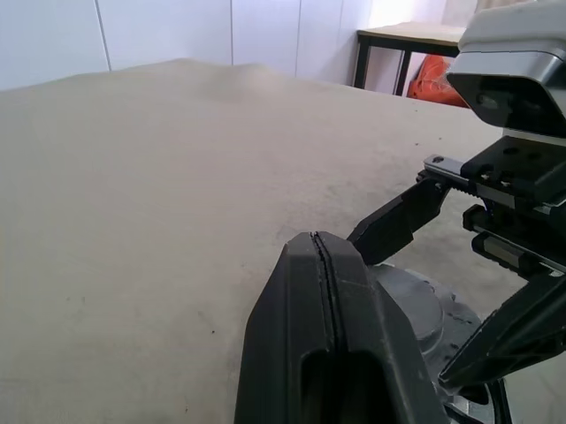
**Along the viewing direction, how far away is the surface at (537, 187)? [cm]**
The camera is 13.4 centimetres from the surface at (537, 187).

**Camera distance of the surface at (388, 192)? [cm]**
It's roughly 28.1 centimetres from the lens.

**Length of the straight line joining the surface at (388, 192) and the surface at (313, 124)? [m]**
Looks like 0.167 metres.

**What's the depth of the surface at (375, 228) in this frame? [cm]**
Depth: 16.9 centimetres.

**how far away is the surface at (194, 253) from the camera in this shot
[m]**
The depth is 0.199 metres.

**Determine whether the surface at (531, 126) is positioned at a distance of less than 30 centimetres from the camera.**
Yes

